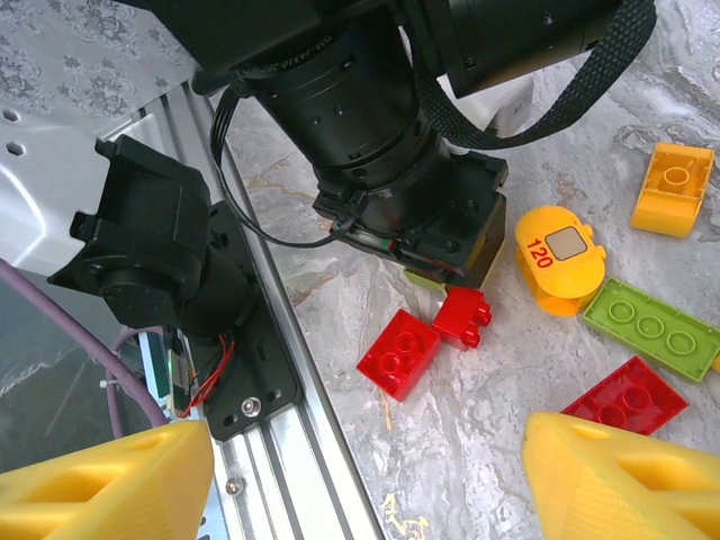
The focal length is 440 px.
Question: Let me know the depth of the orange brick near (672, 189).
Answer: That's 26.6 centimeters.

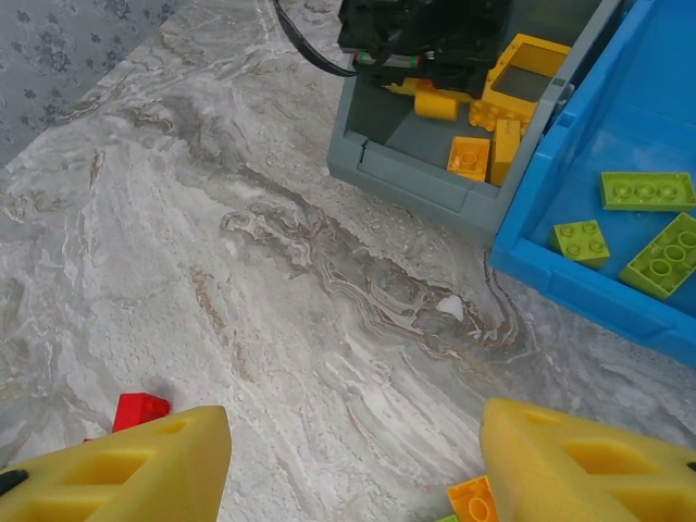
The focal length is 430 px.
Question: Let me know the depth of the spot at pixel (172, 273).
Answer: That's 38.2 centimeters.

